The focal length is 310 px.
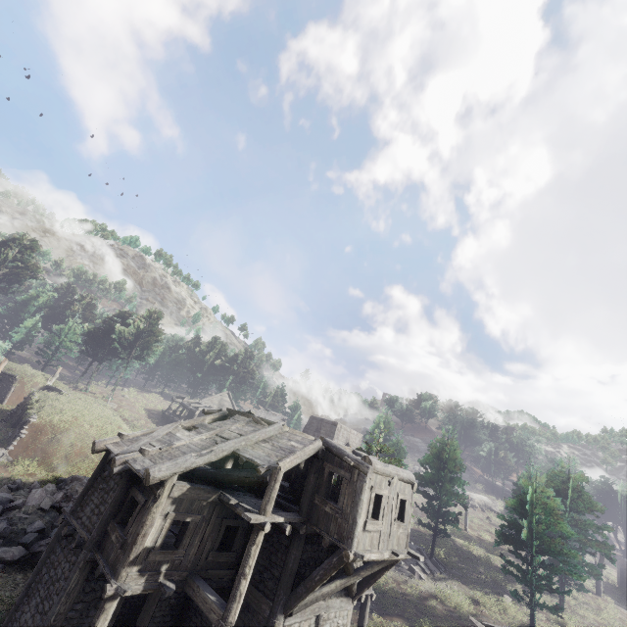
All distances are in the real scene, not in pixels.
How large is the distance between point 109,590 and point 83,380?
6405 centimetres

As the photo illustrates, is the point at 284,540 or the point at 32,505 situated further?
the point at 32,505

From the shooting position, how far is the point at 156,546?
10430mm

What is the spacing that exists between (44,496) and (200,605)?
46.1 feet

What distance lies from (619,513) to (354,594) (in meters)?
73.0

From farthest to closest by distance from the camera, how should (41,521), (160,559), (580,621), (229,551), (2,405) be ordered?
(2,405) → (580,621) → (41,521) → (229,551) → (160,559)

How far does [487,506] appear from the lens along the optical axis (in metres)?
59.5

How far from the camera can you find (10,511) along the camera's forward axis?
53.3 ft

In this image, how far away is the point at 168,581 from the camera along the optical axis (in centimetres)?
1059

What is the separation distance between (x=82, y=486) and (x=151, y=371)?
4877 centimetres

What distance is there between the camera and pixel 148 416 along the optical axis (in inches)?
1788

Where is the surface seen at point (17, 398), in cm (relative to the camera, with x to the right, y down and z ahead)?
(-2984, 853, 3156)

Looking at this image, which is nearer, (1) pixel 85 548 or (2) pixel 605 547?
(1) pixel 85 548

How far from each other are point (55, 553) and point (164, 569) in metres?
4.94

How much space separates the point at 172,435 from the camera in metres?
14.4

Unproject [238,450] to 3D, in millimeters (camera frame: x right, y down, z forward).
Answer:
(-2999, 5470, 12547)

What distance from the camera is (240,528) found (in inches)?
506

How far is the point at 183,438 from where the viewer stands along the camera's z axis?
1395 cm

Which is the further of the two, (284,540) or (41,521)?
(41,521)

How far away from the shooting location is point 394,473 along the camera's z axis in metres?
13.1

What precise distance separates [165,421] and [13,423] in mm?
21261

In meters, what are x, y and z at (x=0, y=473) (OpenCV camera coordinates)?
(-19.75, 10.11, 19.78)

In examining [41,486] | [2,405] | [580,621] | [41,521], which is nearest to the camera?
[41,521]
